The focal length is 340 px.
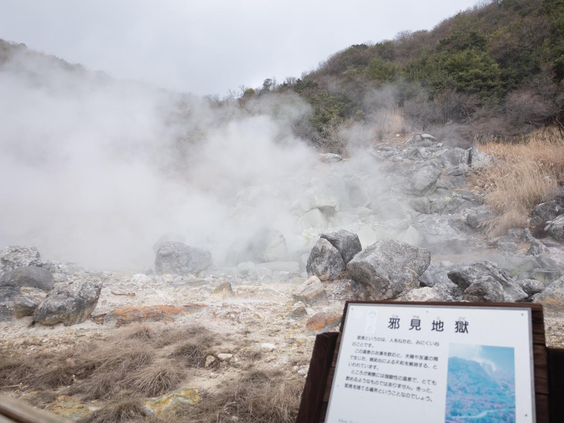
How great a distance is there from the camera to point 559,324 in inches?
101

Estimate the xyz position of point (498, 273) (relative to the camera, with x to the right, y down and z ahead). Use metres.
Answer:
(2.07, 0.59, 3.29)

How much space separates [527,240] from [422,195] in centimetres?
285

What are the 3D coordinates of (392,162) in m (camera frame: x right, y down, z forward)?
(3.06, -1.36, 9.50)

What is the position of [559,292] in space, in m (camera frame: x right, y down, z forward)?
(2.32, 0.68, 2.88)

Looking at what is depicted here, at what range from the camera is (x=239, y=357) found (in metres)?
2.41

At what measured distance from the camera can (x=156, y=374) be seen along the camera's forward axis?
2056mm

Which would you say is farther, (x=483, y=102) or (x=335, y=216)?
(x=483, y=102)

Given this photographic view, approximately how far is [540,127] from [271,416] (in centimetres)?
1121

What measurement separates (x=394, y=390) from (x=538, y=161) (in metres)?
7.63

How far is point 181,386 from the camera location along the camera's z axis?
6.63ft

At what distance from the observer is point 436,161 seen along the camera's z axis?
29.9 ft

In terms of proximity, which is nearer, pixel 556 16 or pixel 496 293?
pixel 496 293

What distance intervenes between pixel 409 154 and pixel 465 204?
10.1 feet

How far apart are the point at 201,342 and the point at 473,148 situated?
8553 millimetres

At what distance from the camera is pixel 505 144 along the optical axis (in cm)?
871

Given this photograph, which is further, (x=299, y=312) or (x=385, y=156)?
(x=385, y=156)

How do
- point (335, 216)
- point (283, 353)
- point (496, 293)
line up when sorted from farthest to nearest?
point (335, 216) > point (496, 293) > point (283, 353)

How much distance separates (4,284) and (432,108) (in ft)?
40.3

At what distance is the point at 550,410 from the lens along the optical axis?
3.49 feet

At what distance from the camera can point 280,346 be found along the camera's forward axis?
8.57ft

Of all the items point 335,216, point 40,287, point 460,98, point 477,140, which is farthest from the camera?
point 460,98

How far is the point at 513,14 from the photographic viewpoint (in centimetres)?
1604
